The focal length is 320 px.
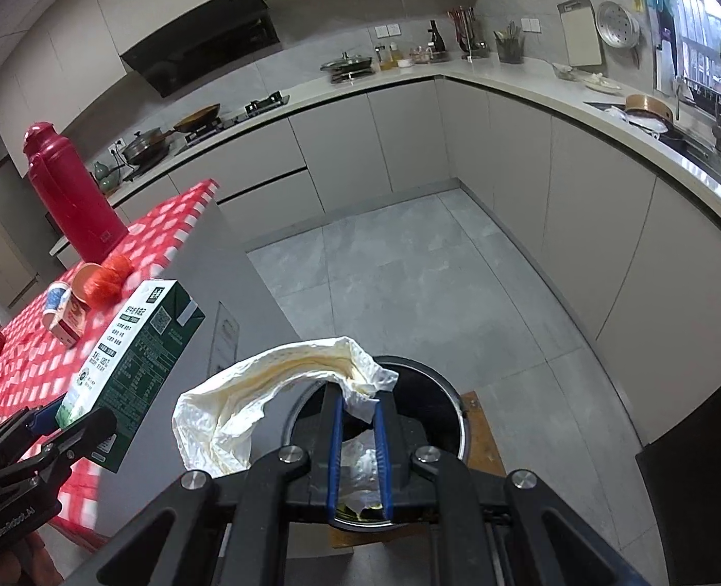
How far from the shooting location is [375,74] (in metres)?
1.611

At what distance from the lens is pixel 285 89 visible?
1.809 m

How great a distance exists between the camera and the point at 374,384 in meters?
0.107

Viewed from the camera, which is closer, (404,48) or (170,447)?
(170,447)

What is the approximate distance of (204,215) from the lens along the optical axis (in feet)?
1.919

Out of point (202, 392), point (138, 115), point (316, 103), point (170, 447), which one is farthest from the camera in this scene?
point (138, 115)

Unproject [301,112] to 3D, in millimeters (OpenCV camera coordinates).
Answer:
(-311, -969, 1475)

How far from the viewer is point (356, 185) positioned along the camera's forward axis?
1.855 metres

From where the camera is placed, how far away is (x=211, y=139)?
4.852 feet

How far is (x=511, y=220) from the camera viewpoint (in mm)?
1384

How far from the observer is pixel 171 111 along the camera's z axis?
5.553ft

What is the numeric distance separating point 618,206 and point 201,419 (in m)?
0.993

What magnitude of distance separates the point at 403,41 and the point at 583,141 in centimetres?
164.4

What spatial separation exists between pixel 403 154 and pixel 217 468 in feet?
6.260

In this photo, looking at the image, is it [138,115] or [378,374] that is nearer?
[378,374]

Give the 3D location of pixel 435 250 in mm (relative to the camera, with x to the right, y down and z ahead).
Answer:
(387, -220, 1599)

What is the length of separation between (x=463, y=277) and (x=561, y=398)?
71.5cm

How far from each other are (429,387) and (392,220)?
157.5 centimetres

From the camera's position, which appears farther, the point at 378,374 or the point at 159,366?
the point at 159,366

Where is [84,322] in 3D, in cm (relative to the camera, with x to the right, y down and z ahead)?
(-46.0, 4.1, 37.5)

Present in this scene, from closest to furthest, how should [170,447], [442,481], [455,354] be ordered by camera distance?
[442,481]
[170,447]
[455,354]

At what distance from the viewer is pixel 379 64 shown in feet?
5.484

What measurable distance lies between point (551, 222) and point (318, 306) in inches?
43.84
